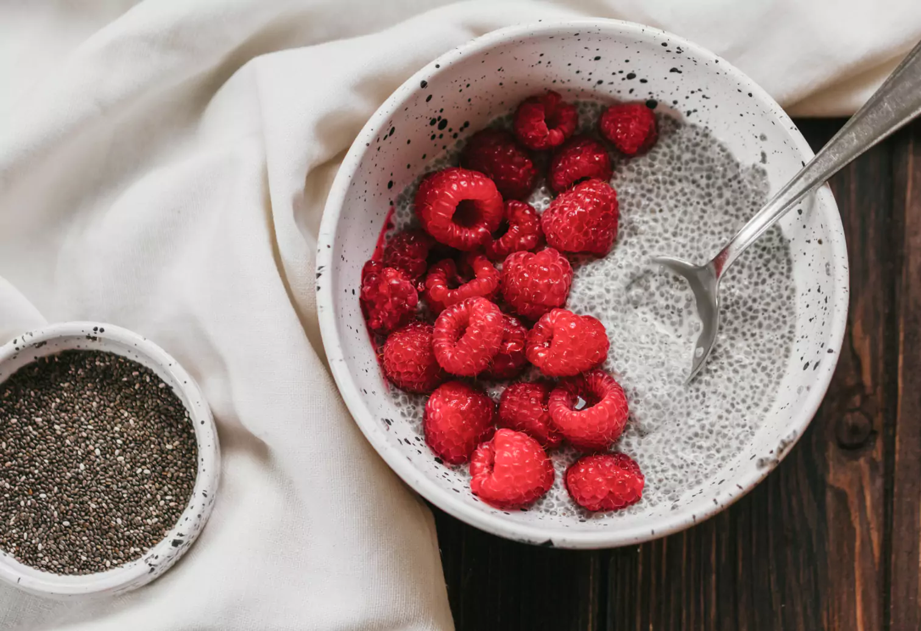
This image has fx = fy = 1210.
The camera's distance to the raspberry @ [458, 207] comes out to 35.0 cm.
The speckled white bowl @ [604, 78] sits 34.2 cm from the camera.
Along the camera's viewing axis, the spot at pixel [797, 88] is 35.4 cm out.
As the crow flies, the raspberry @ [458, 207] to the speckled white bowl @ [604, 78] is 5.5 cm.
